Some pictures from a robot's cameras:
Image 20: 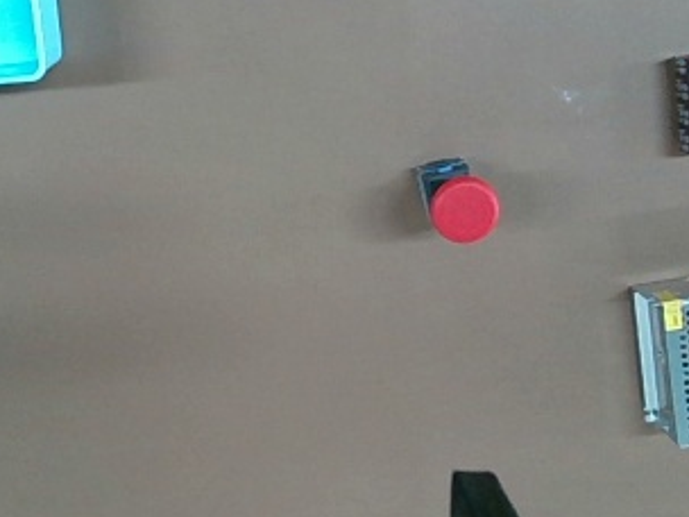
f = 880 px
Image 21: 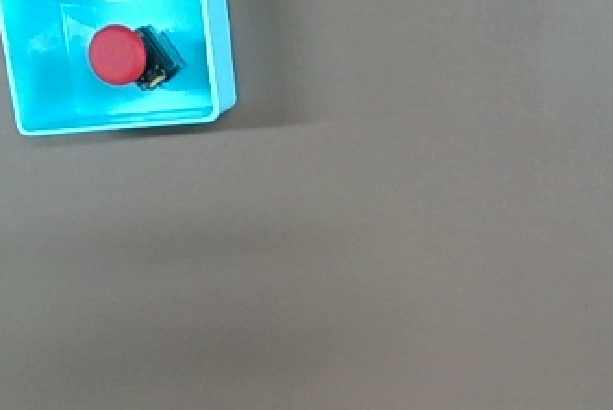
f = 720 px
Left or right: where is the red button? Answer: Left.
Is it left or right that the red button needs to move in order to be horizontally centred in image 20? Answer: Left.
